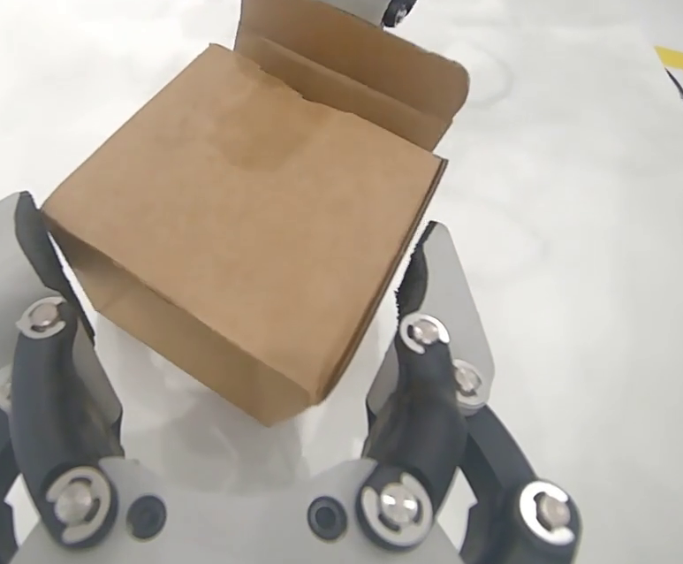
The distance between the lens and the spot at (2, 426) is 7.5 cm.
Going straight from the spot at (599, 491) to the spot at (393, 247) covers 13.5 cm.
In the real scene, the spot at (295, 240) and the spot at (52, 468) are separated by 7.0 cm, point to point.
